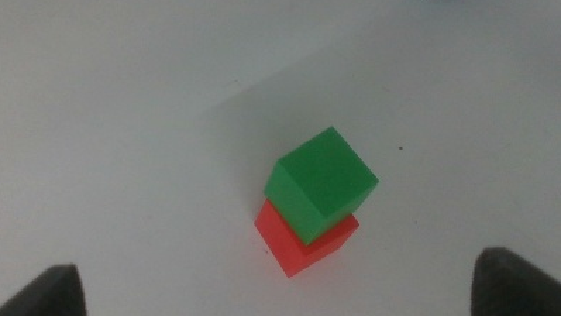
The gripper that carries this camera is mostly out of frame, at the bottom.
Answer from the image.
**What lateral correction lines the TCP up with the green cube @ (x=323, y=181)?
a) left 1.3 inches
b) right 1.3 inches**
b

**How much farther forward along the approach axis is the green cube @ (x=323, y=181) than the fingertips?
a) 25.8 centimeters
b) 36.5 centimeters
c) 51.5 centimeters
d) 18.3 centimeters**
a

